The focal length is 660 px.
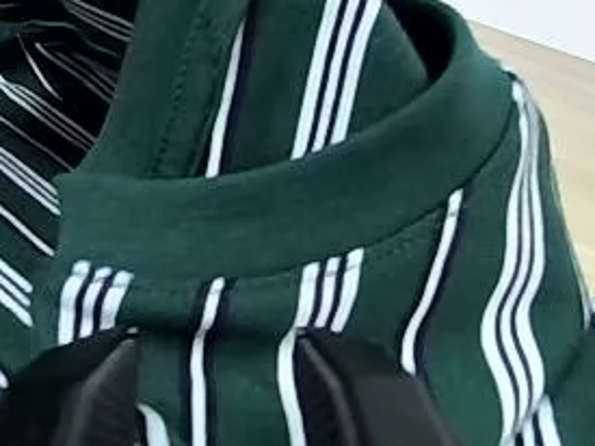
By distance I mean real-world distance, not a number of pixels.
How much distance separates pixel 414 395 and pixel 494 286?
0.06m

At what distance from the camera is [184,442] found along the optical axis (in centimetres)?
10.4

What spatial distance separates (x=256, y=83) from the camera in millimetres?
125

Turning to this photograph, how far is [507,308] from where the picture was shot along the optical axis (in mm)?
134

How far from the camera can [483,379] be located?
0.13 m

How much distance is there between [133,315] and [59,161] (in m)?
0.12

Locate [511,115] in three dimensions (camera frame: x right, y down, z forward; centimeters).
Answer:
(4.3, -2.1, 14.2)

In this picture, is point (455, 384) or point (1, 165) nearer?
point (455, 384)

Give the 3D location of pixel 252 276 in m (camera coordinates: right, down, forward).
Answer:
(-0.008, 0.010, 0.118)

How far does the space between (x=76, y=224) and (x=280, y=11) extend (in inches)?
2.15

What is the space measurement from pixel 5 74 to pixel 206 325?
0.640 ft

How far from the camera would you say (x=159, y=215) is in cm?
11.9

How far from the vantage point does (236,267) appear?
0.386 ft

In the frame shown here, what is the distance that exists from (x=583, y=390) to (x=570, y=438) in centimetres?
1.2

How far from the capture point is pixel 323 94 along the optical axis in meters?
0.13

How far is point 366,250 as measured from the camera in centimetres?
12.2

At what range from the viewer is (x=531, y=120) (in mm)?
150

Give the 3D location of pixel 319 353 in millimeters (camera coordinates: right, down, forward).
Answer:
(3, 19, 93)

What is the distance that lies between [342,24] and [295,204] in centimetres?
3.5
